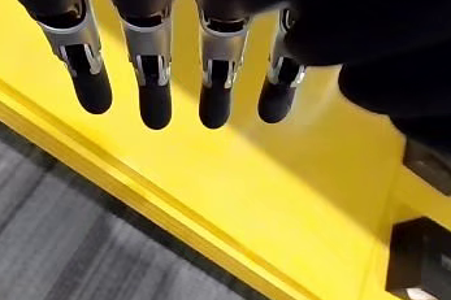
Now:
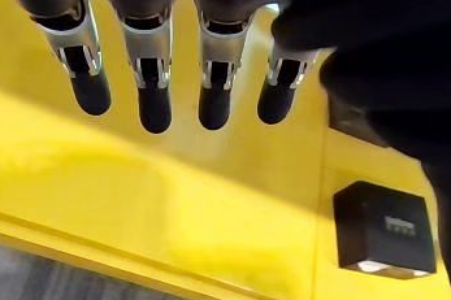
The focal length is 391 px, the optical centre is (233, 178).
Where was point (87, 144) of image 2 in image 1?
hidden
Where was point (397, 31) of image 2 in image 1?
on the gripper
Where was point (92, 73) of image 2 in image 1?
on the gripper
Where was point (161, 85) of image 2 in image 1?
on the gripper
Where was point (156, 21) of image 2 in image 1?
on the gripper
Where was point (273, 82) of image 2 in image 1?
on the gripper
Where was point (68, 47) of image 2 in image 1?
on the gripper
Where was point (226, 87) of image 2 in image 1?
on the gripper
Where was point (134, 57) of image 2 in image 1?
on the gripper
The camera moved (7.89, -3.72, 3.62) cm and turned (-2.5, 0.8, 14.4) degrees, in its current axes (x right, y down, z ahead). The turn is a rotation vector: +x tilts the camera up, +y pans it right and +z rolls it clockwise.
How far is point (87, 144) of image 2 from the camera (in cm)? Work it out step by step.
Same point in image 1: hidden, so can't triangulate
Depth by eye ≈ 36.6 cm
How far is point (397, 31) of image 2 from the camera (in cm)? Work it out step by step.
Same point in image 1: it moves with the camera, so can't triangulate
Depth by eye ≈ 6.5 cm
